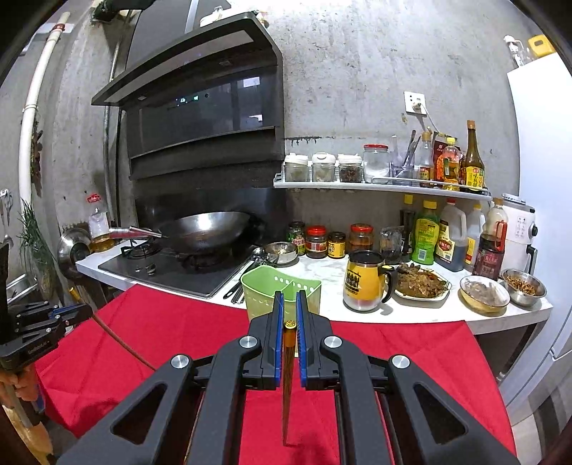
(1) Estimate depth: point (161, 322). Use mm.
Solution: The depth is 455 mm.
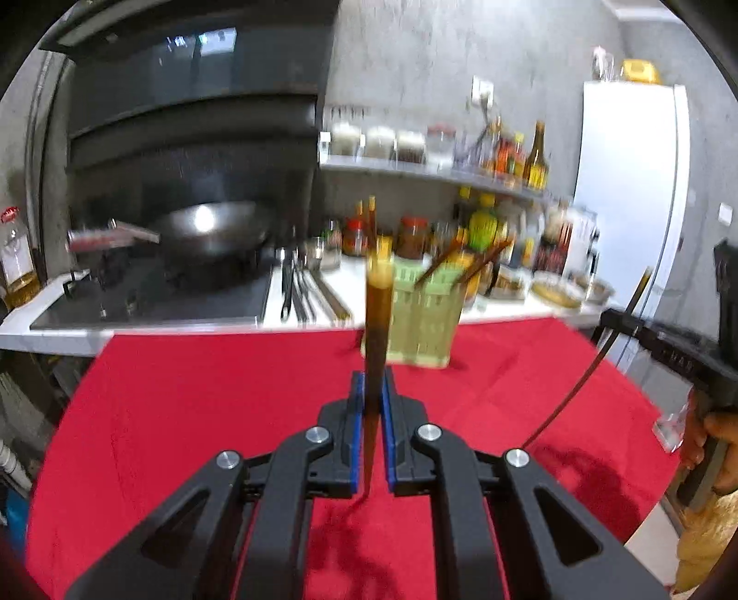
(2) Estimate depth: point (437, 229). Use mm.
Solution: The depth is 850 mm.
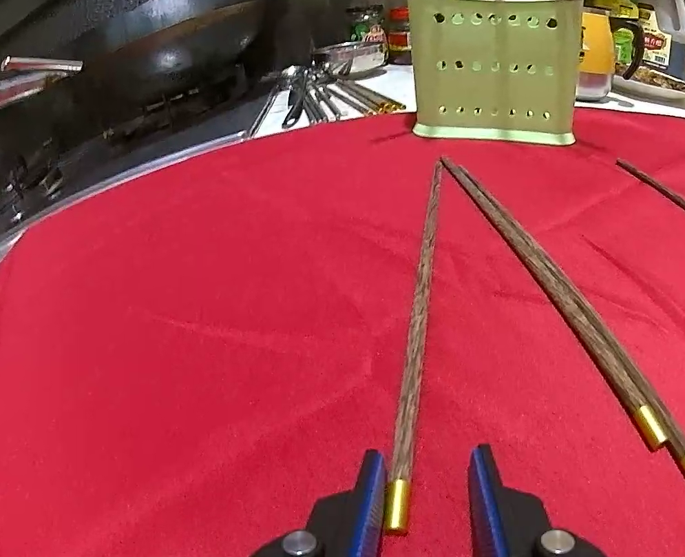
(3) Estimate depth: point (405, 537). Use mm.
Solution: The depth is 105 mm.
